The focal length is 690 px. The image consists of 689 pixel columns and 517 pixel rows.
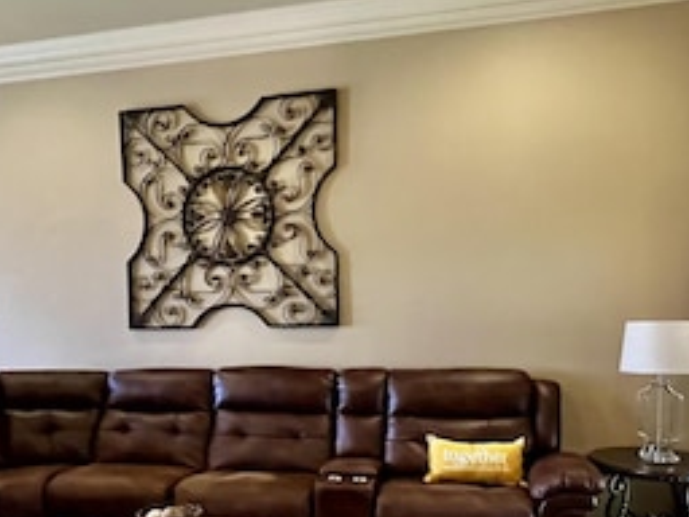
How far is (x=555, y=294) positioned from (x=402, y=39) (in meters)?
1.79

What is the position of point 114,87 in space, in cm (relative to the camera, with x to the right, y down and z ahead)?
(-161, -111, 482)

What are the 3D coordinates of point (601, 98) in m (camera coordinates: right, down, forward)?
(1.41, -0.83, 4.29)

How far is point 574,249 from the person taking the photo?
13.9 feet

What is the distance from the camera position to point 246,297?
4553 mm

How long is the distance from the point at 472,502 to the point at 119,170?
3.18m

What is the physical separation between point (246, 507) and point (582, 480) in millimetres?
1669

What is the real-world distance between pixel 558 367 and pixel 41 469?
10.5 ft

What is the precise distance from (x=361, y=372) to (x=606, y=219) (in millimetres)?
1648

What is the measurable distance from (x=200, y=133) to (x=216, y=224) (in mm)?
608

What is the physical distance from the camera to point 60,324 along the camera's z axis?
4.81 meters

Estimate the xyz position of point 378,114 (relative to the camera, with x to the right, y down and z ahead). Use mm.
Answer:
(165, -825, 4504)

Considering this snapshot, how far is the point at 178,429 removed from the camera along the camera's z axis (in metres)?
4.21

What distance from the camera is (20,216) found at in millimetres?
4894

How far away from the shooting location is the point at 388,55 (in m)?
4.52

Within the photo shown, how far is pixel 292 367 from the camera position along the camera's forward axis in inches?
171

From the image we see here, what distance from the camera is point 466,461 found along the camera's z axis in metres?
3.64

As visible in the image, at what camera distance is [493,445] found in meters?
3.70
